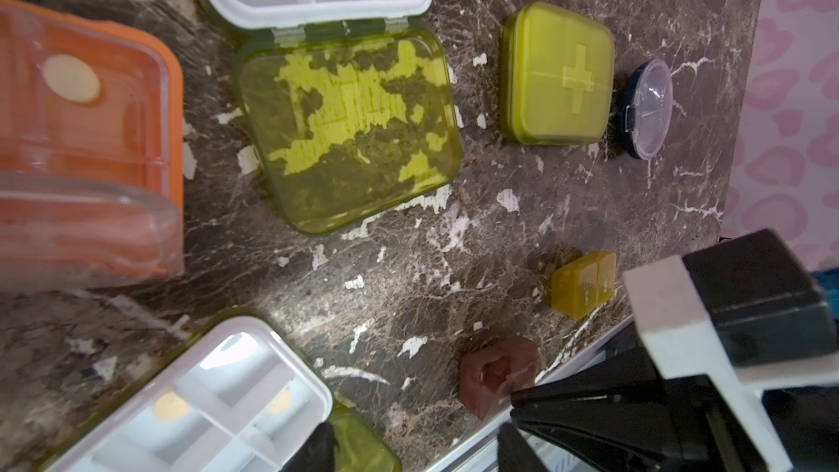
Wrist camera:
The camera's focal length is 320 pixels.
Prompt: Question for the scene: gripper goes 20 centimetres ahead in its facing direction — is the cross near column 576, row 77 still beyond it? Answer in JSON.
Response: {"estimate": false}

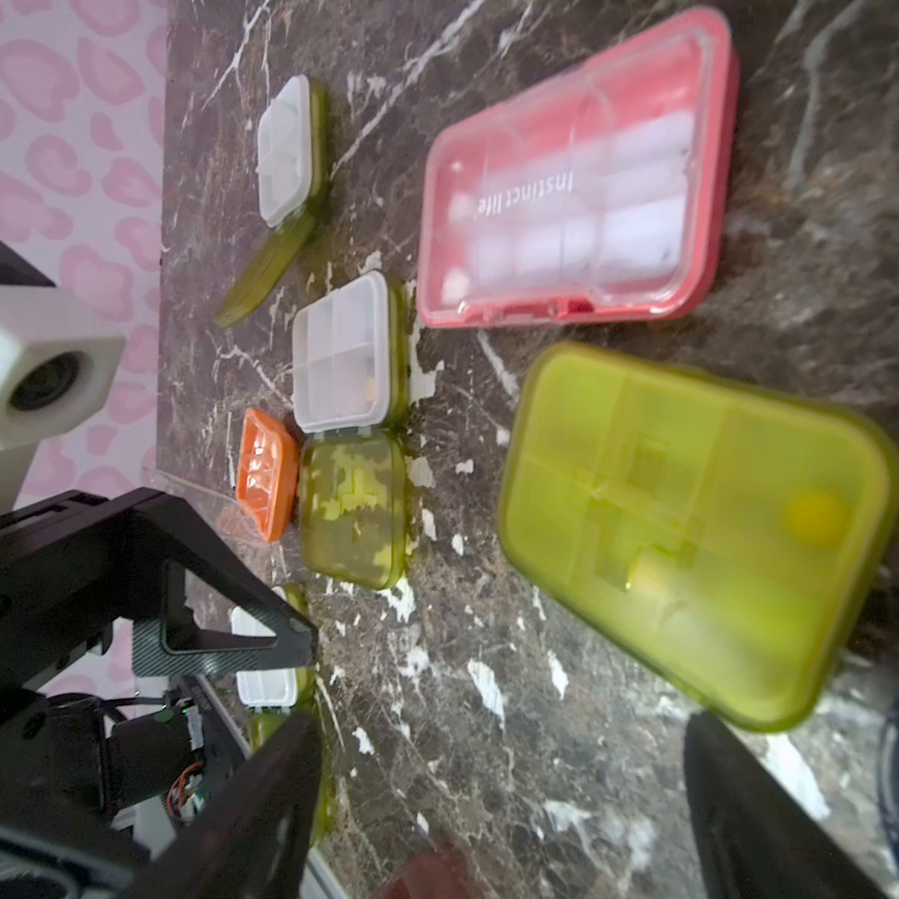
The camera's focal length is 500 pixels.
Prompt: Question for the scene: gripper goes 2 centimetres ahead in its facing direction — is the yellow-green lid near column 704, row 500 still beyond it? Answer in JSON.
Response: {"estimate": true}

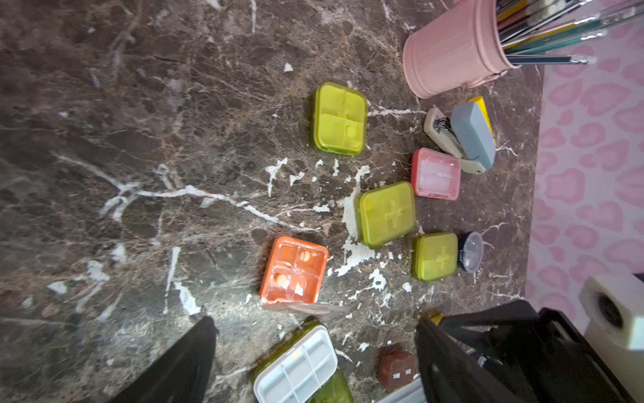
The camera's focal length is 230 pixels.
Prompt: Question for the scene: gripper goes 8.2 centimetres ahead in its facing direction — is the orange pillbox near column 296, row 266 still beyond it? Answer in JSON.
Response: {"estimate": true}

